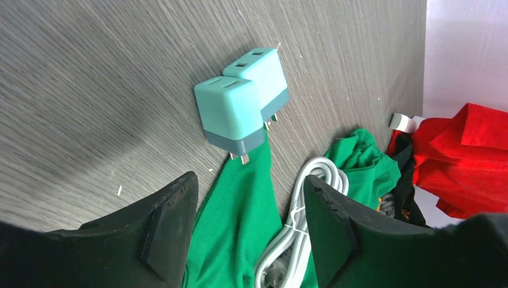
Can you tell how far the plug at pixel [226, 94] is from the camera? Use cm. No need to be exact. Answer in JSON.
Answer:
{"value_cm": 15}
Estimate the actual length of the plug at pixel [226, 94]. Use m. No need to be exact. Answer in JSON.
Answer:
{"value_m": 0.06}
